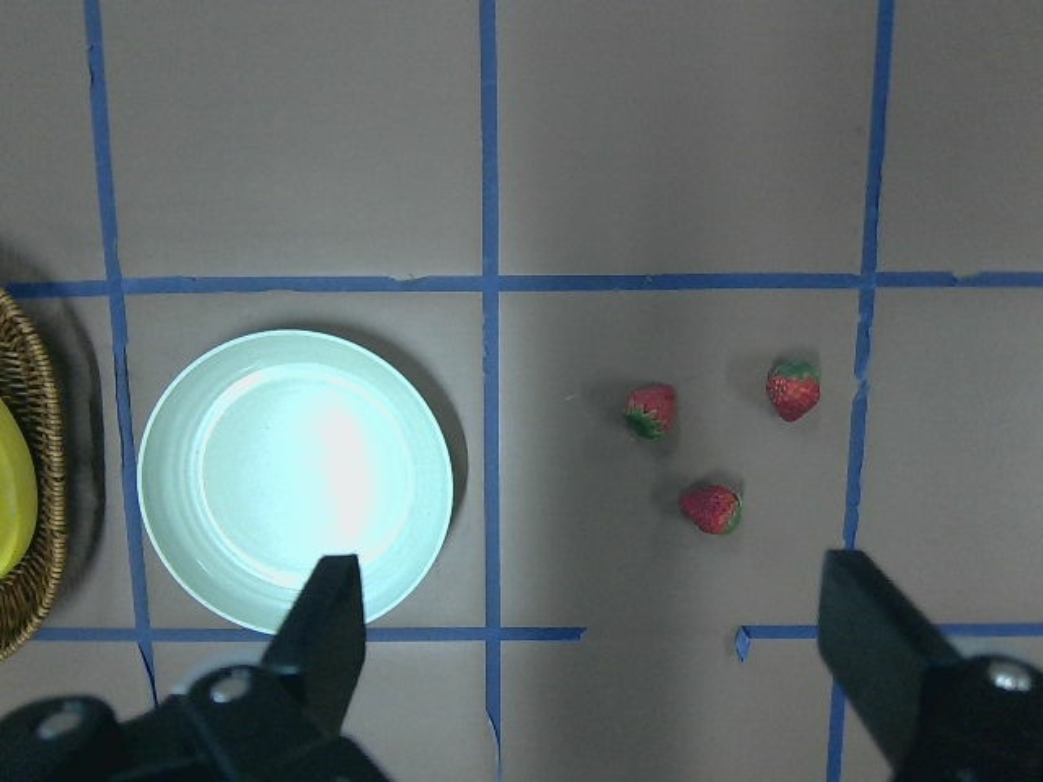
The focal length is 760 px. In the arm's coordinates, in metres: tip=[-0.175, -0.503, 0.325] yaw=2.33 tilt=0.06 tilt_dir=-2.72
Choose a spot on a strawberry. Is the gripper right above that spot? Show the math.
Strawberry: at (794, 382)
Where the gripper would land: (554, 371)
Offset right in the picture ≈ 0.144 m
Offset up in the picture ≈ -0.006 m
Picture right, in the arm's axes = (cos(yaw), sin(yaw)) = (cos(2.33), sin(2.33)) = (-0.688, 0.725)
Picture up, in the arm's axes = (-sin(yaw), cos(yaw)) = (-0.725, -0.688)
Move = offset right × picture right + offset up × picture up = 0.144 × (-0.688, 0.725) + (-0.006) × (-0.725, -0.688) = (-0.095, 0.109) m
Goal = tip + move = (-0.175, -0.503) + (-0.095, 0.109) = (-0.270, -0.394) m
Length of the move = √((-0.095)² + 0.109²) = 0.145 m
Lined up (within 0.02 m)? 0.145 ≥ 0.02, so no
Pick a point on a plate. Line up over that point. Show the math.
Plate: at (290, 448)
Where the gripper would land: (554, 371)
Offset right in the picture ≈ -0.171 m
Offset up in the picture ≈ -0.046 m
Picture right, in the arm's axes = (cos(yaw), sin(yaw)) = (cos(2.33), sin(2.33)) = (-0.688, 0.725)
Picture up, in the arm's axes = (-sin(yaw), cos(yaw)) = (-0.725, -0.688)
Move = offset right × picture right + offset up × picture up = -0.171 × (-0.688, 0.725) + (-0.046) × (-0.725, -0.688) = (0.151, -0.092) m
Goal = tip + move = (-0.175, -0.503) + (0.151, -0.092) = (-0.024, -0.595) m
Length of the move = √(0.151² + (-0.092)²) = 0.177 m
Lined up already (within 0.02 m)? 0.177 ≥ 0.02, so no
